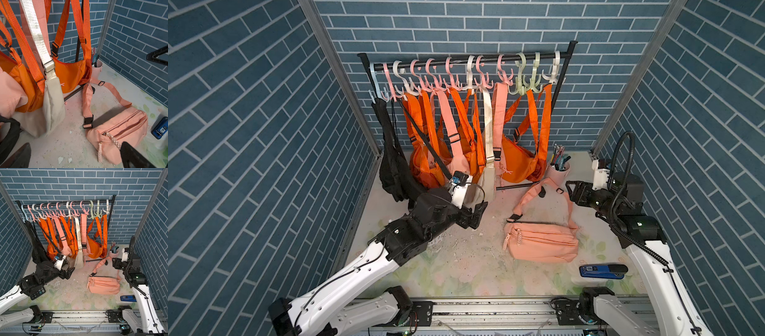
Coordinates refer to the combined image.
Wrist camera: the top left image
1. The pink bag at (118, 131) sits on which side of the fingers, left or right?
Right.
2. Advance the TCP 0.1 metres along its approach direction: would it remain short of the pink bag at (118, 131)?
Yes.
